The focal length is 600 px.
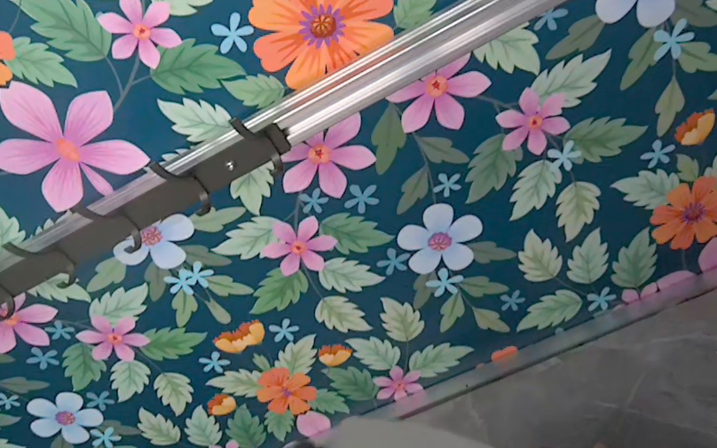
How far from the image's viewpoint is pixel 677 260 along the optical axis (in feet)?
2.27

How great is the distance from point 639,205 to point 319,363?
39.0 cm

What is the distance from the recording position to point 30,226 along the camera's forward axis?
567 millimetres

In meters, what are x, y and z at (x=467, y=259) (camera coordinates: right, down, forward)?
(0.116, 0.030, 0.663)

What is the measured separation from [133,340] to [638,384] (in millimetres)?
536

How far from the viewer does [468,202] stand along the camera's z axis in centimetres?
61.6

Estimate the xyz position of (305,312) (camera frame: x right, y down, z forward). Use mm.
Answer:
(-60, 88, 688)

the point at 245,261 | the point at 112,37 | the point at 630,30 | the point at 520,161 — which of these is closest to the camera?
the point at 112,37

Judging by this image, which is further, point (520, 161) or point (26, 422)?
point (26, 422)

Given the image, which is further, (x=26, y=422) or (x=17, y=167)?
(x=26, y=422)

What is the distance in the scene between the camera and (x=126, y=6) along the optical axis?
0.44 m

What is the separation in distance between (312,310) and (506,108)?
298 mm

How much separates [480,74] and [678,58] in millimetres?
178

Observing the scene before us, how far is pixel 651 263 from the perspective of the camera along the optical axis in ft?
2.27

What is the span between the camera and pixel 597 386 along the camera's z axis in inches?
26.31

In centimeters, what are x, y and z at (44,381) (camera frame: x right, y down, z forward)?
(-36.8, 16.9, 71.0)

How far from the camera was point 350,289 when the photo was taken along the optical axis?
67.3 cm

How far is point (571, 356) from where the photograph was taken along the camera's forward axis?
699 millimetres

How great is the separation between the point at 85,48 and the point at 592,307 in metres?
0.60

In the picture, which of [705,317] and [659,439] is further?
[705,317]

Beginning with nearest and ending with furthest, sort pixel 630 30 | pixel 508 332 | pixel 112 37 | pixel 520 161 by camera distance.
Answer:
pixel 112 37 → pixel 630 30 → pixel 520 161 → pixel 508 332

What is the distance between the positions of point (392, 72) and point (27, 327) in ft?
1.58

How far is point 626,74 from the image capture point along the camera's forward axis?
0.54 m
